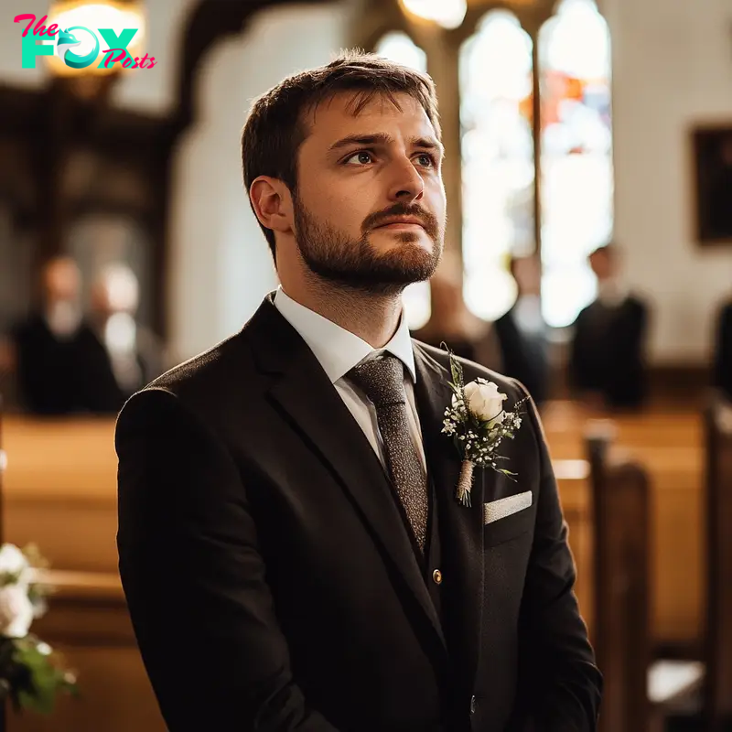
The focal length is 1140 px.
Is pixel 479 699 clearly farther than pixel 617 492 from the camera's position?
No

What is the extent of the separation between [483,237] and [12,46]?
4846 millimetres

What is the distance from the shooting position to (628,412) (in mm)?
7992

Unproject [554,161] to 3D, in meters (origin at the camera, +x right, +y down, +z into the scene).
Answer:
(1.82, -1.97, 10.95)

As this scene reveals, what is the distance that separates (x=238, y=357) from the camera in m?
1.55

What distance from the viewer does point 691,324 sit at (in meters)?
9.99

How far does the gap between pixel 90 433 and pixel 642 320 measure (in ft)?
15.6

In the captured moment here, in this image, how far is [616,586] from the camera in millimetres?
3350

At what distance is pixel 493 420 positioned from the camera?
5.28 feet

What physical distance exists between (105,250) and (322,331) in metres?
8.07

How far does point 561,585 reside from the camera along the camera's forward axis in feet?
5.57

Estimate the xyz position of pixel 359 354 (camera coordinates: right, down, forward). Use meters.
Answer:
(-0.01, -0.02, 1.58)

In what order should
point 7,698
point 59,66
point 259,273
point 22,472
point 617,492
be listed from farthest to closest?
point 259,273 → point 59,66 → point 22,472 → point 617,492 → point 7,698

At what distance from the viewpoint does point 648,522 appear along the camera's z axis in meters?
3.49

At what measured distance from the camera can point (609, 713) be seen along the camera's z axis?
10.7 feet

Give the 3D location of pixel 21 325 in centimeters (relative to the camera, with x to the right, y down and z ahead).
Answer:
(-220, -26, 726)

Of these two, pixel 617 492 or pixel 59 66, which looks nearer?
pixel 617 492

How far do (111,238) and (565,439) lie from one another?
16.9 feet

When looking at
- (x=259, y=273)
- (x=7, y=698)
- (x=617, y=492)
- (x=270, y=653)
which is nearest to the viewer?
(x=270, y=653)

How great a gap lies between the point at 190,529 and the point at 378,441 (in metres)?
0.30

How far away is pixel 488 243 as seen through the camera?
11.1 m

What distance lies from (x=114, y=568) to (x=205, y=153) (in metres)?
6.84

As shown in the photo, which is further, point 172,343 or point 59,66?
point 172,343
